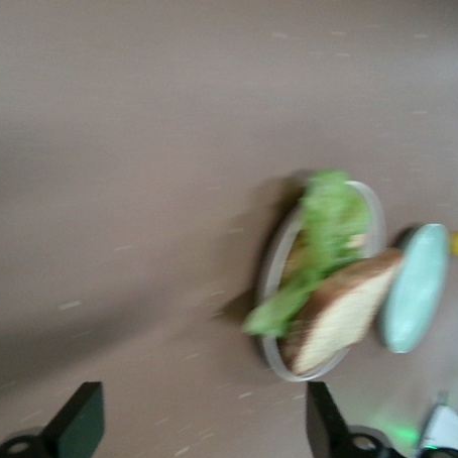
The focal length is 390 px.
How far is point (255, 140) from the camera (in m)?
0.302
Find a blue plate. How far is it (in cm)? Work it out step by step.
Location: (412, 302)
Edges: (398, 352), (431, 224)
Size in pixels = sqrt((431 - 398)^2 + (352 - 224)^2) = 132 px
Real size ≈ 19.9 cm
Distance = focal length * real size / size in pixels = 390 * 19.9 / 132 = 58.8 cm
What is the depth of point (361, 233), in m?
0.381
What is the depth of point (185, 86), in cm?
24.6
